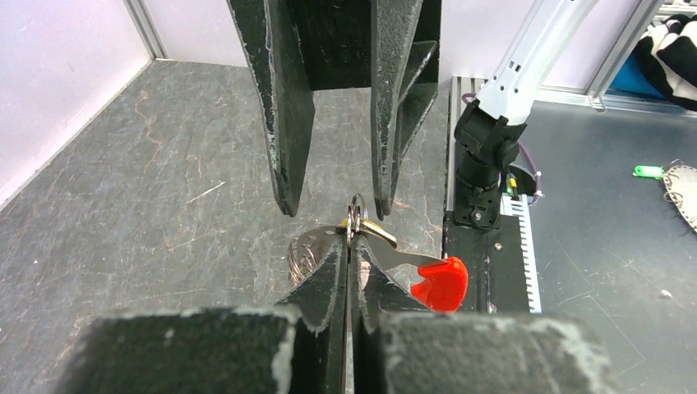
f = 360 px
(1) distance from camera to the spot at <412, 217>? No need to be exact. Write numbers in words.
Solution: fifty-six centimetres
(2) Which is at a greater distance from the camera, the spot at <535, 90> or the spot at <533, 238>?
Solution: the spot at <533, 238>
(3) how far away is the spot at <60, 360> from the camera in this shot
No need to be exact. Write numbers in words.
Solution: forty-three centimetres
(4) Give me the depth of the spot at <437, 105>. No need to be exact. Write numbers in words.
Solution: seventy-three centimetres
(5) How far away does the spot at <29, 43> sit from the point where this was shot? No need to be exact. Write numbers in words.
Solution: sixty-one centimetres
